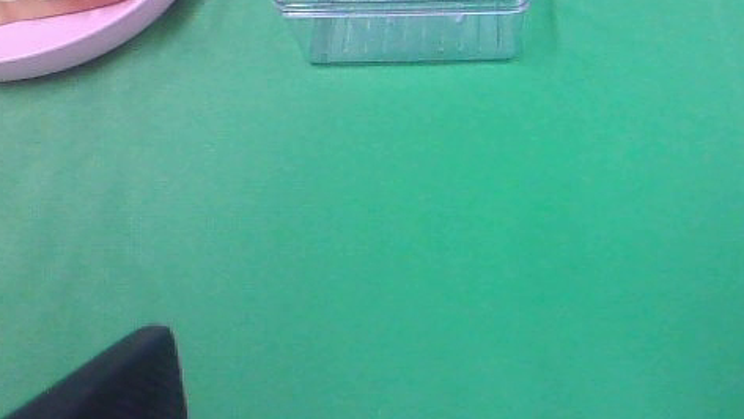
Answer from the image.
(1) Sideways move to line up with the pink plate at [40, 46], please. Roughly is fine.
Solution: Around 9 inches left.
